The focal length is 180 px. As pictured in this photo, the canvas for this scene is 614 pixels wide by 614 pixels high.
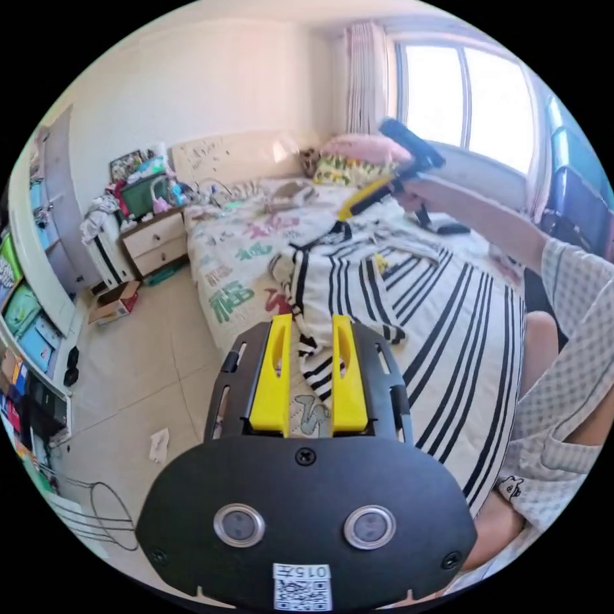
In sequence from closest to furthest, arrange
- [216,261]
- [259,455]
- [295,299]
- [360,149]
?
[259,455], [295,299], [216,261], [360,149]

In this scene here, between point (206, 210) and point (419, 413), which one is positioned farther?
point (206, 210)

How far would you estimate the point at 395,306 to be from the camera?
0.313 metres

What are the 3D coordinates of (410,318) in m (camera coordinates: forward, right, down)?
(0.290, 0.180, 0.019)

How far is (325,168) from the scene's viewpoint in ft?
4.687

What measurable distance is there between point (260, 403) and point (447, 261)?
58.3 centimetres

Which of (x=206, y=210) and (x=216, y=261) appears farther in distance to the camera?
(x=206, y=210)

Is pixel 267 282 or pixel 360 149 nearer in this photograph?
pixel 267 282

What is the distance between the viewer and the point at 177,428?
529 mm

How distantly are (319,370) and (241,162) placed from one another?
2.105 m

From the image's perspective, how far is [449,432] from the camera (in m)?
0.142

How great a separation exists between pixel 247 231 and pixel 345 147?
151.3cm

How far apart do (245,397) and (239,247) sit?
21.57 inches

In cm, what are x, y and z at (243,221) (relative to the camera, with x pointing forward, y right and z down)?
(71.9, -27.2, -36.7)

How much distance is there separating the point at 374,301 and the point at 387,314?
0.037m

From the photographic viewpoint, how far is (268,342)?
9.5 cm

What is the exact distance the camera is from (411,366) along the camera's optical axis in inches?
8.71

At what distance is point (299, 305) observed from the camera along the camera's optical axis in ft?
1.002

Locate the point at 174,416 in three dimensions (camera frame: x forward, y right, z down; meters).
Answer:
(0.564, -0.555, 0.450)

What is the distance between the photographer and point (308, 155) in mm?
1656

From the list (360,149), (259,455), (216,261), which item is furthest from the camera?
(360,149)

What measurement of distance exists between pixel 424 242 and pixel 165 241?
1.634 meters

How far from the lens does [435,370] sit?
211 mm
